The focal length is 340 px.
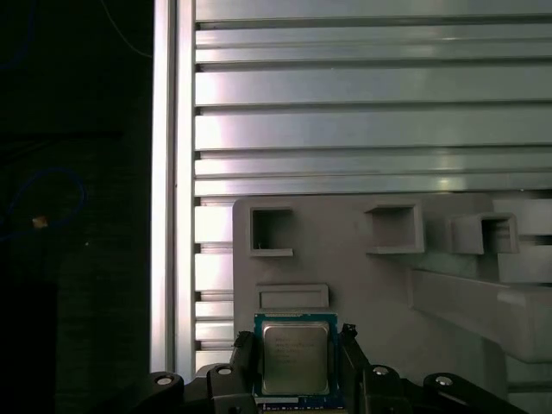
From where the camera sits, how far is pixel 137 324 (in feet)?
3.675

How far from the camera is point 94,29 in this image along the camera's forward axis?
1.227m

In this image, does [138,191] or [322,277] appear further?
[138,191]

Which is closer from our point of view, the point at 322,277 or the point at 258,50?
the point at 322,277

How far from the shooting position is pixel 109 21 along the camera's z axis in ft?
4.030

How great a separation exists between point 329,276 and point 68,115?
126.4 centimetres

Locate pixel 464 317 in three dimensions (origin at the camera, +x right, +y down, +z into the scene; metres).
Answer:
(0.111, 0.062, 0.198)

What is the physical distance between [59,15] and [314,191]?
4.711ft

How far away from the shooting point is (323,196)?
0.289 m

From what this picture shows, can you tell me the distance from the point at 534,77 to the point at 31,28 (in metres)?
1.557

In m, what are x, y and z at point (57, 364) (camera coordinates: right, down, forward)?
(-0.714, 0.502, 1.110)

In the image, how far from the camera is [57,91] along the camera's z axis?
1.207 metres

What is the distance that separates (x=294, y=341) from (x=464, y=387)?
6.8cm

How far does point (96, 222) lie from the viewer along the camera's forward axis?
115.7 cm

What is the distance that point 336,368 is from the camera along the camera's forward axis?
15.1cm

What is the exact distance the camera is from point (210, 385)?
0.341ft

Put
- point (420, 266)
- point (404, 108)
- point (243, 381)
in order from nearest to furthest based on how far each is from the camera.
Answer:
1. point (243, 381)
2. point (420, 266)
3. point (404, 108)

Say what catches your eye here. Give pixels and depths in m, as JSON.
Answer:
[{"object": "grey tray", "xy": [362, 294], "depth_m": 0.277}, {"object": "cpu", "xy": [295, 363], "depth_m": 0.149}]
